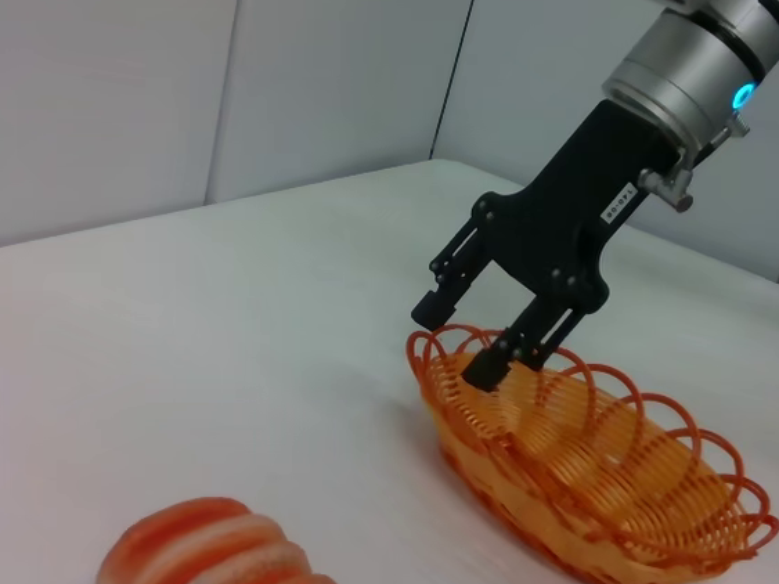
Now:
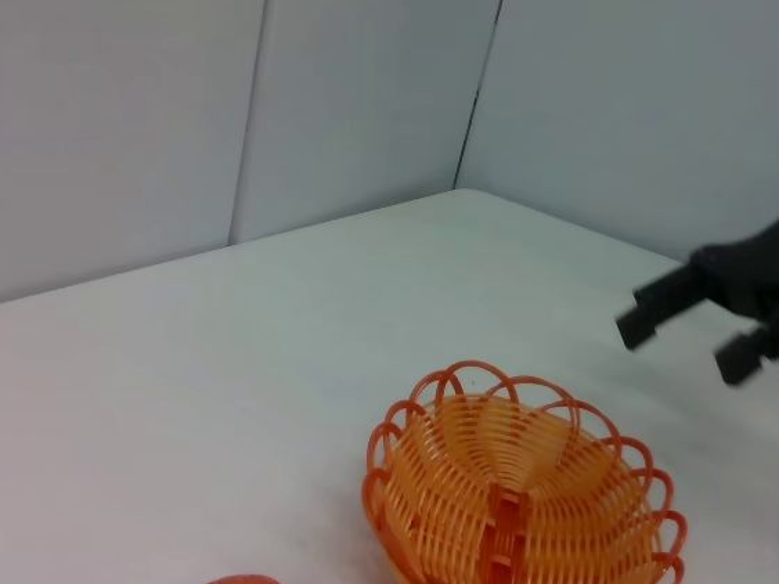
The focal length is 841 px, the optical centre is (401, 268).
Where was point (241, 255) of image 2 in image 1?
[217, 215]
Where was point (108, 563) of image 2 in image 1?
[83, 492]
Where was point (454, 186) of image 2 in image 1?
[431, 156]
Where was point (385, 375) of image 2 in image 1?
[356, 330]
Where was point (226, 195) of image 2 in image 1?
[203, 155]
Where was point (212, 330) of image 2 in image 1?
[187, 283]
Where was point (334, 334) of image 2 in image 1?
[307, 291]
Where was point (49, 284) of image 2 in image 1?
[26, 235]
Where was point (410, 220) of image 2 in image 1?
[386, 187]
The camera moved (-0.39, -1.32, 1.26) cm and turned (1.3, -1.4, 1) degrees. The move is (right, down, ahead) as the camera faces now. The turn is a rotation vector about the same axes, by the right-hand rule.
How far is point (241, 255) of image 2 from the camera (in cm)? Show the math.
In image 1: (217, 215)
Lens distortion: small
Corrected for the turn = (217, 215) rotated by (-1.3, 1.4, -1) degrees = (238, 237)
Parallax in y = 237 - 255 = -18 px
Pixels from centre = 237 - 268 = -31 px
Depth = (focal length · move down - pixels from centre · move ahead) / parallax = (841 · (-1.32) - (-31) · 1.26) / (-18) = (-1110.12 - (-39.06)) / (-18) = -1071.06 / (-18) = 59.5 cm
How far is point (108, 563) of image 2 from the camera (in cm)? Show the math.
In image 1: (83, 492)
Lens distortion: small
Corrected for the turn = (83, 492) rotated by (-1.3, 1.4, -1) degrees = (108, 516)
Parallax in y = 516 - 563 = -47 px
Pixels from centre = 516 - 268 = 248 px
Depth = (focal length · move down - pixels from centre · move ahead) / parallax = (841 · (-1.32) - 248 · 1.26) / (-47) = (-1110.12 - 312.48) / (-47) = -1422.6 / (-47) = 30.3 cm
